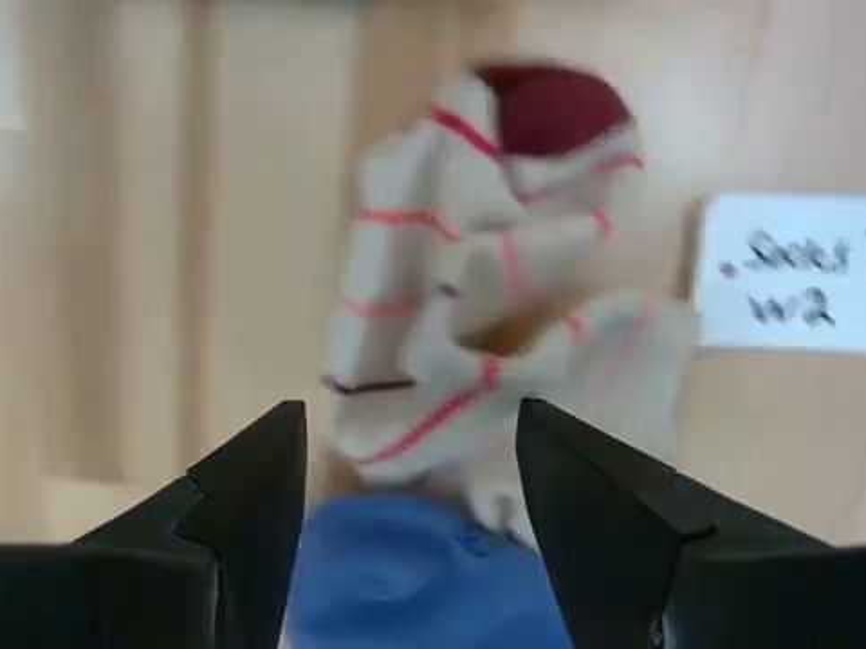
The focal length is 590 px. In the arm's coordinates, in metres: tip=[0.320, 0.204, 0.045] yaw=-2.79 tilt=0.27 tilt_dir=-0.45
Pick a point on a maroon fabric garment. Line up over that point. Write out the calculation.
Maroon fabric garment: at (558, 107)
Where the gripper would land: (422, 384)
Gap right in the picture ~ 0.028 m
Gap up in the picture ~ 0.062 m
Picture right, in the arm's axes = (cos(yaw), sin(yaw)) = (cos(-2.79), sin(-2.79)) = (-0.939, -0.344)
Picture up, in the arm's axes = (-sin(yaw), cos(yaw)) = (0.344, -0.939)
Move = gap right * picture right + gap up * picture up = 0.028 * (-0.939, -0.344) + 0.062 * (0.344, -0.939) = (-0.005, -0.068) m
New position = tip + move = (0.320, 0.204) + (-0.005, -0.068) = (0.315, 0.136) m
Distance to move = sqrt((-0.005)**2 + (-0.068)**2) = 0.068 m
Lined up to begin with (within 0.02 m)? 0.068 >= 0.02, so no
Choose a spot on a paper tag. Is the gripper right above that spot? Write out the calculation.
Paper tag: at (807, 267)
Where the gripper would land: (422, 384)
Gap right in the picture ~ 0.087 m
Gap up in the picture ~ 0.028 m
Picture right, in the arm's axes = (cos(yaw), sin(yaw)) = (cos(-2.79), sin(-2.79)) = (-0.939, -0.344)
Picture up, in the arm's axes = (-sin(yaw), cos(yaw)) = (0.344, -0.939)
Move = gap right * picture right + gap up * picture up = 0.087 * (-0.939, -0.344) + 0.028 * (0.344, -0.939) = (-0.072, -0.056) m
New position = tip + move = (0.320, 0.204) + (-0.072, -0.056) = (0.248, 0.148) m
Distance to move = sqrt((-0.072)**2 + (-0.056)**2) = 0.091 m
Lined up (within 0.02 m)? 0.091 >= 0.02, so no
